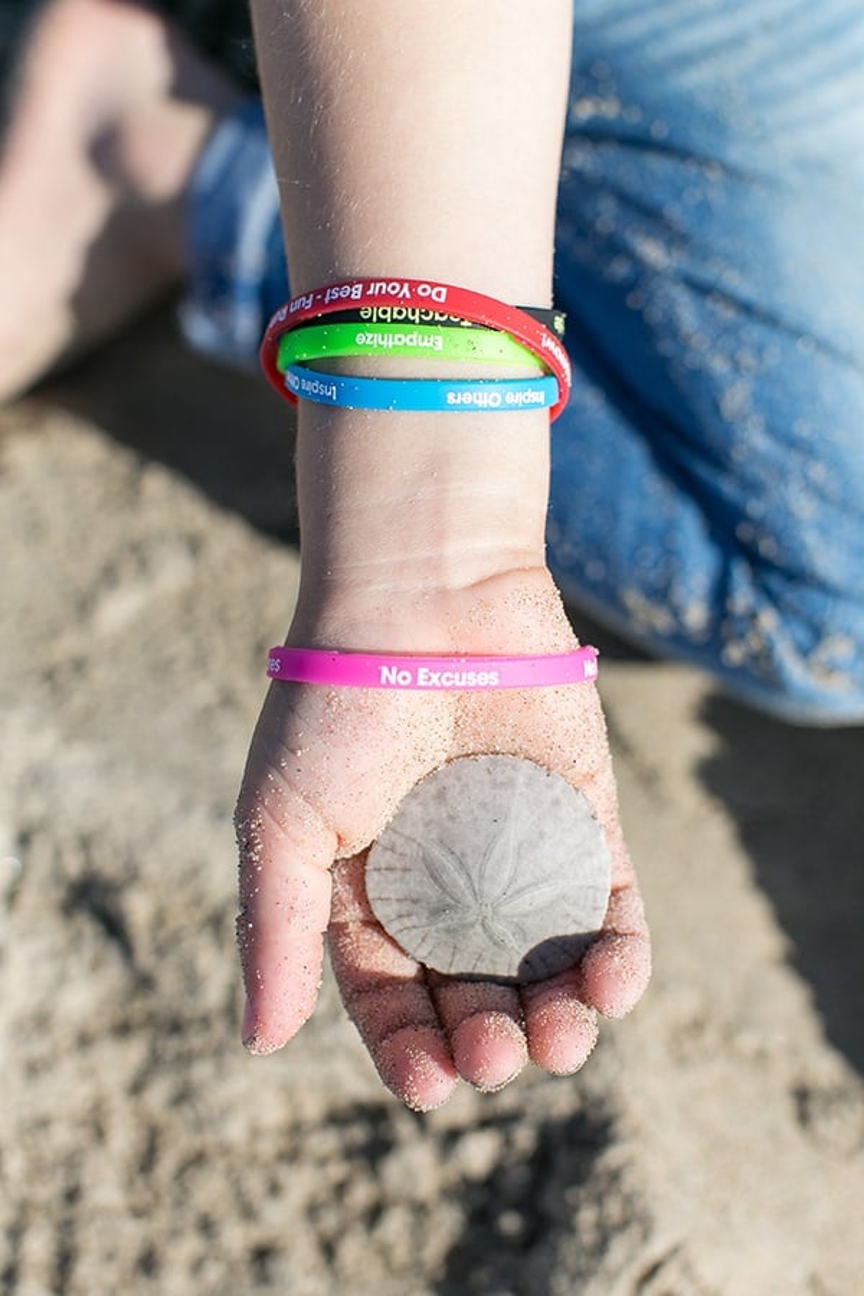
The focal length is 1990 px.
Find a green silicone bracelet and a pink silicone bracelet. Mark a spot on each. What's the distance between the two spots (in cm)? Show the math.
Green silicone bracelet: at (401, 344), depth ≈ 39.1 cm
Pink silicone bracelet: at (431, 668), depth ≈ 38.4 cm
Difference across the image ≈ 6.4 cm
Depth difference = 39.1 - 38.4 = 0.7 cm
Total distance = √(difference across the image² + depth difference²) = √(6.4² + 0.7²) = 6.4 cm
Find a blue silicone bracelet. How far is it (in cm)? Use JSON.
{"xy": [421, 390], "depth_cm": 39.2}
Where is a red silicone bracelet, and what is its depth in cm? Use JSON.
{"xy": [419, 300], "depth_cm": 39.0}
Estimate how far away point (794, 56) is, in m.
0.514
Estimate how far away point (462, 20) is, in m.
0.395
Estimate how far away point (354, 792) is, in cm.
38.6
